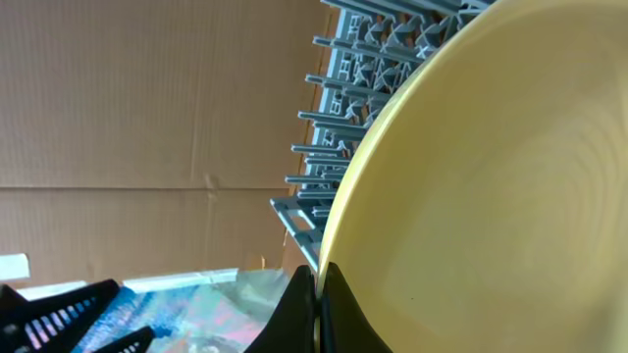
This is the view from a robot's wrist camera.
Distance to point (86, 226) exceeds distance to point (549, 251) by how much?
17.5 inches
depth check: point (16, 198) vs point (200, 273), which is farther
point (200, 273)
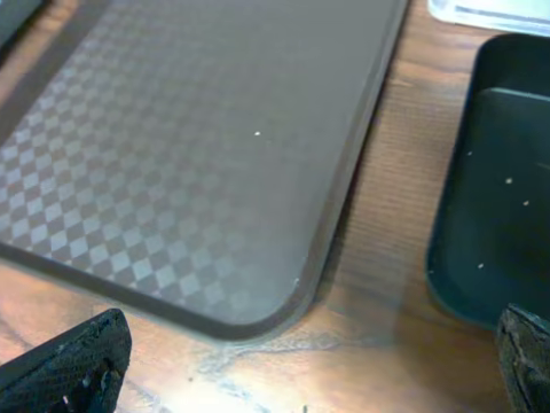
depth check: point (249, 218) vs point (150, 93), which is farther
point (150, 93)
